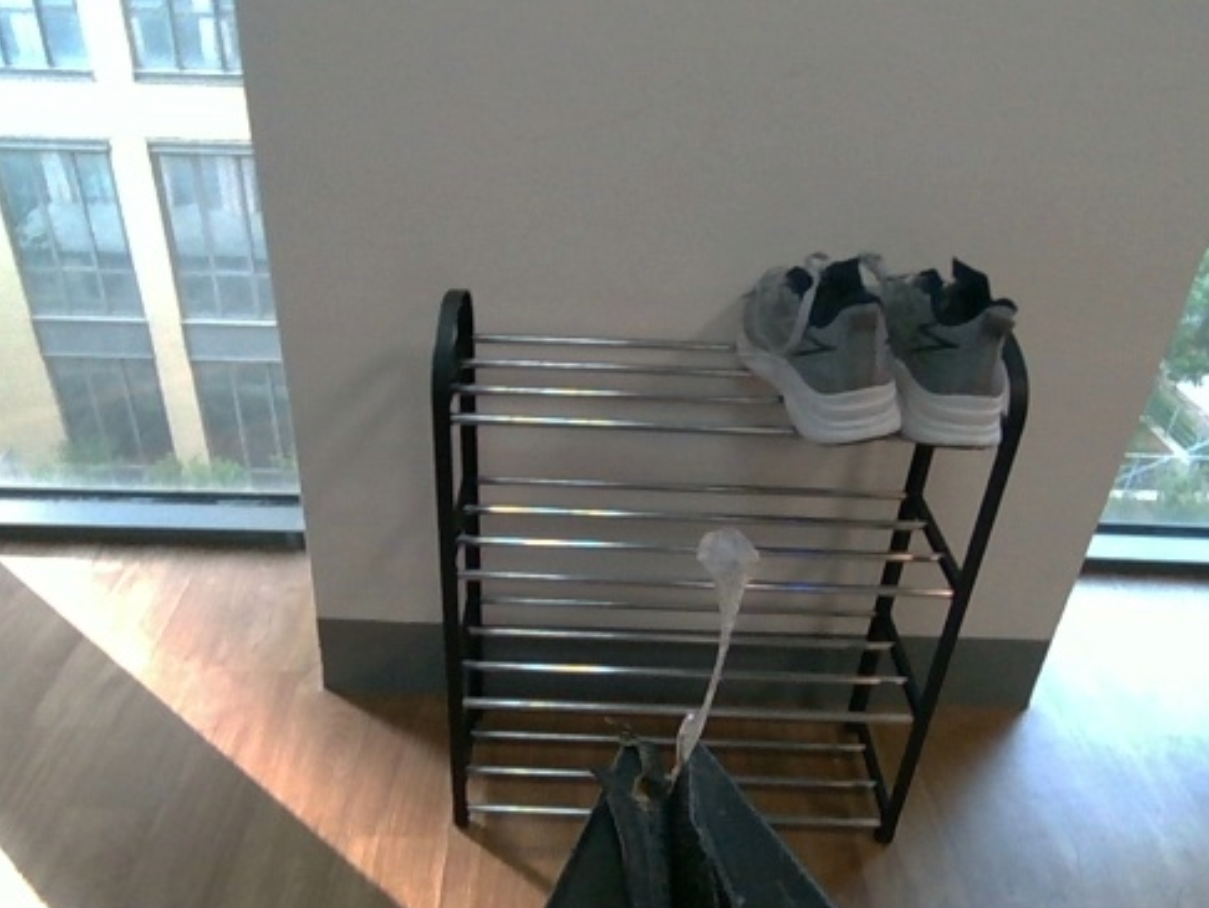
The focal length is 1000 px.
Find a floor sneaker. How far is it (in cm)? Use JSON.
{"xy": [809, 339], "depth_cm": 75.7}
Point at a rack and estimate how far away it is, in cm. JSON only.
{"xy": [551, 655], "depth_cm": 120.8}
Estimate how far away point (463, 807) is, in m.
1.016
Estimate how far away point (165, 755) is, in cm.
112.3
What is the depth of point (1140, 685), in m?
1.237
